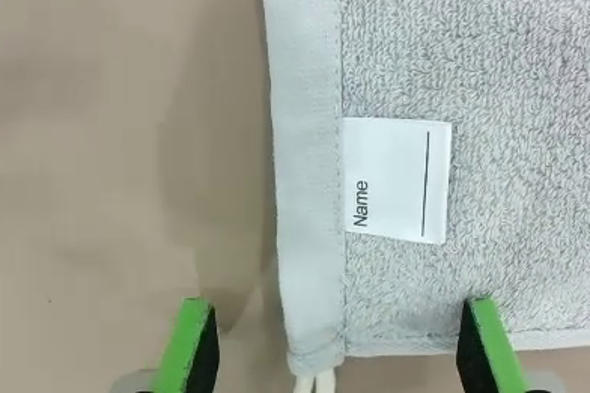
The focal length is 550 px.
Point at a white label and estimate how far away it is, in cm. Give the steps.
Position in the image: (393, 181)
Opposite edges: (342, 177), (447, 183)
Apparent size = √((447 - 342)² + (183 - 177)²) = 105 px
Physical size ≈ 2.7 cm
Depth = focal length × physical size / apparent size = 550 × 2.7 / 105 = 14.1 cm
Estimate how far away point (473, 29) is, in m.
0.124
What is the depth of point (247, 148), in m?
0.137
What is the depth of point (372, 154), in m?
0.136
